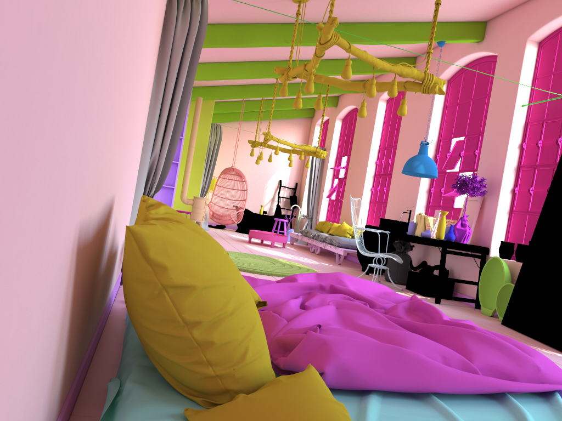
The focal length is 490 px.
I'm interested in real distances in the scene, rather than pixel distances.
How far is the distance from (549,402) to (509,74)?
556 centimetres

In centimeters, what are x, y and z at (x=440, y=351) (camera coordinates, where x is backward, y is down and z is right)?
(-206, 57, 67)

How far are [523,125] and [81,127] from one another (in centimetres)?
652

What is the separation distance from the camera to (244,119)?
14.6m

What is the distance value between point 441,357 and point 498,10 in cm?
628

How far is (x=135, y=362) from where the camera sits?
185cm

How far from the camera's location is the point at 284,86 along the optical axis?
5.49 meters

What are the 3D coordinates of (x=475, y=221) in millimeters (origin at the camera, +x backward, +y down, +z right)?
(-6626, 69, 2641)

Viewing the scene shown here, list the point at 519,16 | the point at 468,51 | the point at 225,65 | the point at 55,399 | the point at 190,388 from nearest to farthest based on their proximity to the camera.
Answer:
the point at 55,399 → the point at 190,388 → the point at 519,16 → the point at 468,51 → the point at 225,65

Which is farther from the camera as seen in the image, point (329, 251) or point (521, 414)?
point (329, 251)

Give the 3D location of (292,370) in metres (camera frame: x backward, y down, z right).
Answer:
(-1.83, 0.58, 0.04)

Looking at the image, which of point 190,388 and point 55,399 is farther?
point 190,388

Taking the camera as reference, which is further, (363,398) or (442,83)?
(442,83)

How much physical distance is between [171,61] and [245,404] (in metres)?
3.80

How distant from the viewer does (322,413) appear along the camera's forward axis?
1.35 metres

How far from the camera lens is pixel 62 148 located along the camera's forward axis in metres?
0.93

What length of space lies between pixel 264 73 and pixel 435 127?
10.2 ft

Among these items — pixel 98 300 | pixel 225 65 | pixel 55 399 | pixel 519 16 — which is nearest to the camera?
pixel 55 399

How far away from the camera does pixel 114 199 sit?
2330 mm

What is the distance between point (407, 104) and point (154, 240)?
865cm

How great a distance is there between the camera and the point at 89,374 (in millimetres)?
2167

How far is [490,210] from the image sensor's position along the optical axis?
21.3 ft

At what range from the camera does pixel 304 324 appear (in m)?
2.19
